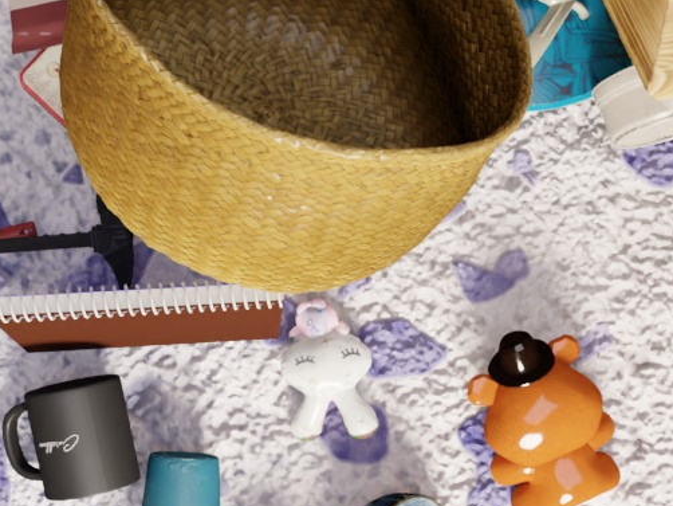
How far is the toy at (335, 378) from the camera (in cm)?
102.9
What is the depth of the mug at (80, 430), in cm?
100.5
